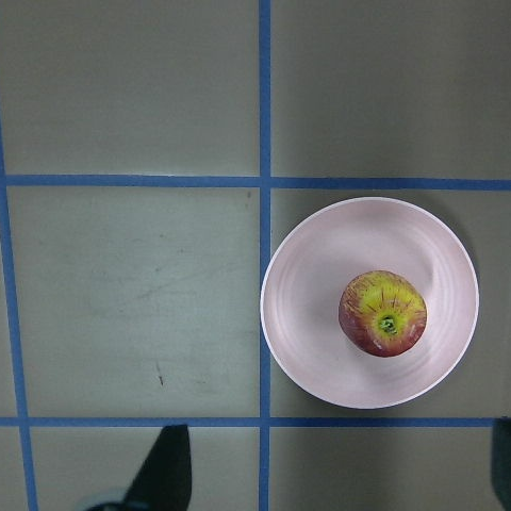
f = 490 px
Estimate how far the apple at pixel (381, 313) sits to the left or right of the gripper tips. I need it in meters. right by 0.054 m
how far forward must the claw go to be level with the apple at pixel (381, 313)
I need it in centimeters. 23.7 cm
